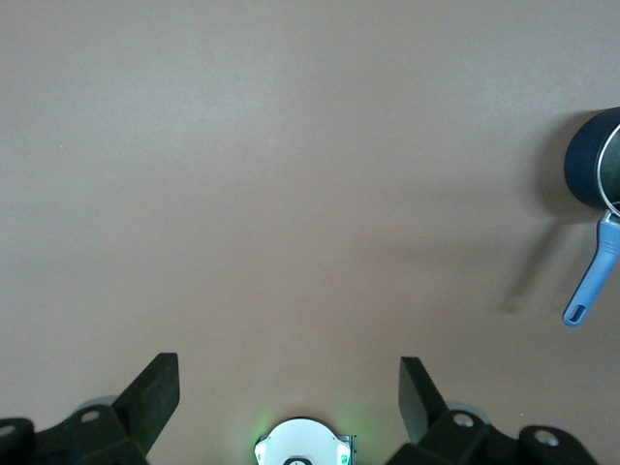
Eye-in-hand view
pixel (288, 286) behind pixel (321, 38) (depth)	9.4 centimetres.
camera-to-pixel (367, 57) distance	57.1 centimetres.
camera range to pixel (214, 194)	62.8 centimetres.
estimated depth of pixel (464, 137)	59.2 centimetres.
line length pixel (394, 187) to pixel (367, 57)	20.4 centimetres.
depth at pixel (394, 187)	61.4 centimetres.
